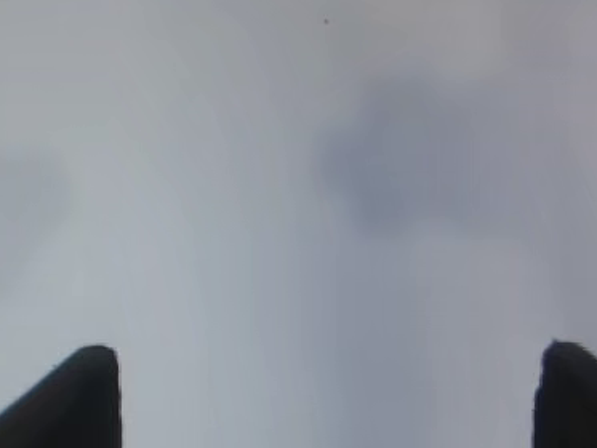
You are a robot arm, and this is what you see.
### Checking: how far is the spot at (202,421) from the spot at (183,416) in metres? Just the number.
0.008

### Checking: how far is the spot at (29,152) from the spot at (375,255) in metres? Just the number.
0.150

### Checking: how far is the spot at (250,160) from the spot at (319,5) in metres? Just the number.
0.078

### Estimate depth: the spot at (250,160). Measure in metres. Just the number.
0.337

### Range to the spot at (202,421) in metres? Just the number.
0.322

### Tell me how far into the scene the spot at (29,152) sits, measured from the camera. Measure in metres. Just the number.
0.328

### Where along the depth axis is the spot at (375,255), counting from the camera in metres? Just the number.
0.337

